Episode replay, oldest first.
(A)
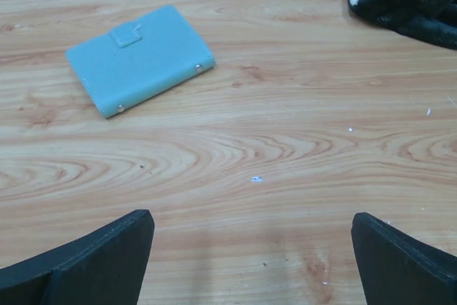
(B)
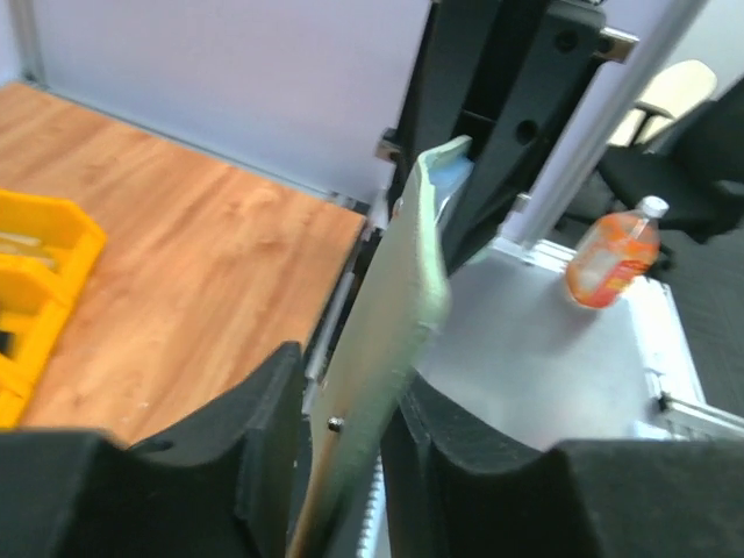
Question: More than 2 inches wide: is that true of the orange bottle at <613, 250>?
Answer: yes

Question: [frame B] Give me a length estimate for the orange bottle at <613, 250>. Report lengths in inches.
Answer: 8.1 inches

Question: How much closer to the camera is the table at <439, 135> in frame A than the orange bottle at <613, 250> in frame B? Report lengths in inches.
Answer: 20.2 inches

